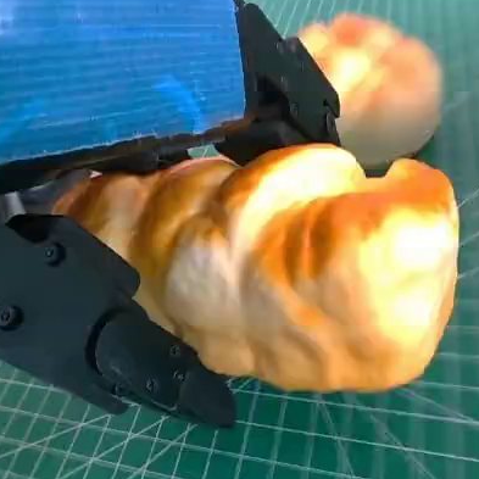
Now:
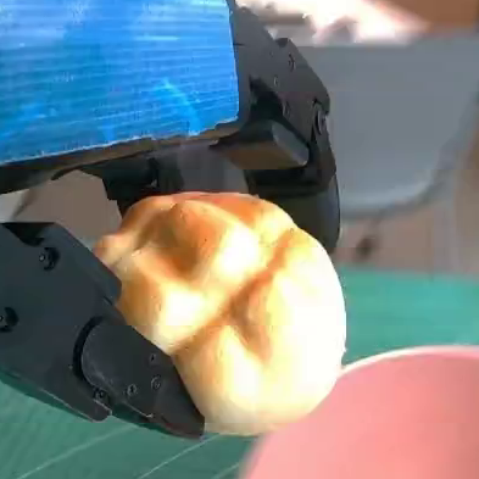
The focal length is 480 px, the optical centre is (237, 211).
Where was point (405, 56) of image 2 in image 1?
out of view
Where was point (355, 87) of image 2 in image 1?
out of view
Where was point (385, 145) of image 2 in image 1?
out of view
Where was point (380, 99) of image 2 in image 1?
out of view
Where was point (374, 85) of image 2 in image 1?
out of view
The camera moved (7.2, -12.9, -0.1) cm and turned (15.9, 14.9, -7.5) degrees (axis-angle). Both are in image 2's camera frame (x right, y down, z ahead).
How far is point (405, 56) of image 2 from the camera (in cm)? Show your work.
Match in image 1: out of view, so can't triangulate
Depth ≈ 74.0 cm
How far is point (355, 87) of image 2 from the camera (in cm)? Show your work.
Match in image 1: out of view, so can't triangulate
Depth ≈ 76.1 cm
